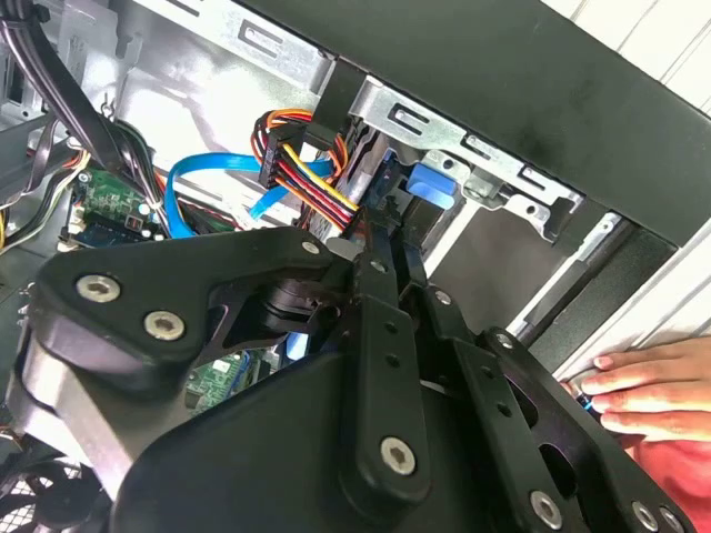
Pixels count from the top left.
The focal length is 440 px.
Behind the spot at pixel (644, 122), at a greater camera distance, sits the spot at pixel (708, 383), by 23.3cm.
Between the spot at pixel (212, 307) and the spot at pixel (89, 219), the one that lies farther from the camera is the spot at pixel (89, 219).
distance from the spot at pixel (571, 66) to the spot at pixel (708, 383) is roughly 37.0cm
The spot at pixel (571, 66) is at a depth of 12.0cm.
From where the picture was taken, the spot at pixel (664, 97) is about 12.5cm away.
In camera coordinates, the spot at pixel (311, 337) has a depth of 11.5cm.
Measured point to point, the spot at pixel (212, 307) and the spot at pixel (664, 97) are 13.6cm apart.
